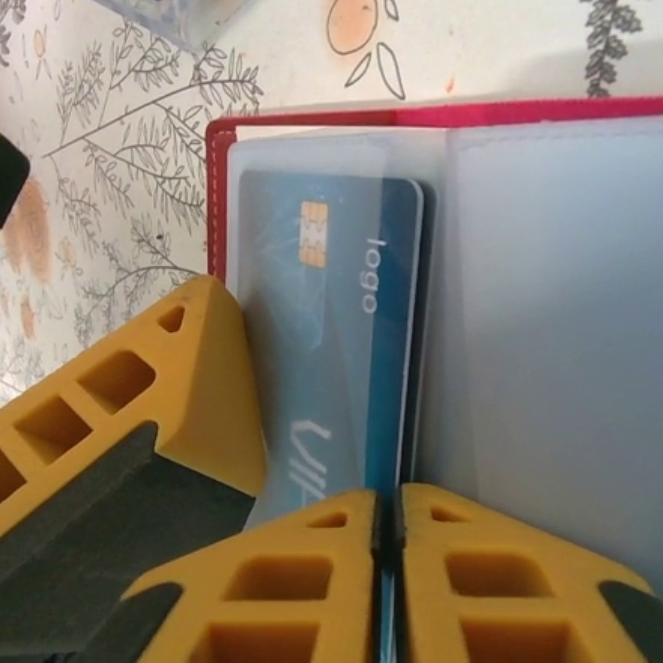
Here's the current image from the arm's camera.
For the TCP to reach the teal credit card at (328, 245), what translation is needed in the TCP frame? That's 10 mm to the left, 38 mm up and 21 mm forward.
